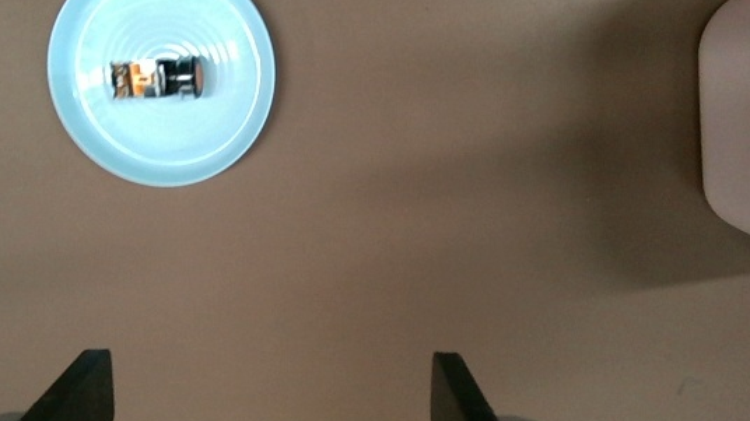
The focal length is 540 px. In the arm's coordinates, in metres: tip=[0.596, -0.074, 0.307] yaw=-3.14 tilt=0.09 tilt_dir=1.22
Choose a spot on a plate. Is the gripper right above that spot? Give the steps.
Plate: at (154, 6)
Going straight down, the gripper lands at: (305, 186)
Error right in the image ≈ -0.119 m
Error up in the image ≈ 0.152 m
Image right, in the arm's axes = (cos(yaw), sin(yaw)) = (cos(-3.14), sin(-3.14)) = (-1.000, -0.002)
Image up, in the arm's axes = (-sin(yaw), cos(yaw)) = (0.002, -1.000)
Move = error right × image right + error up × image up = -0.119 × (-1.000, -0.002) + 0.152 × (0.002, -1.000) = (0.119, -0.152) m
Goal = tip + move = (0.596, -0.074) + (0.119, -0.152) = (0.715, -0.226) m
Distance to move = √(0.119² + (-0.152)²) = 0.193 m
Lined up (within 0.02 m)? 0.193 ≥ 0.02, so no
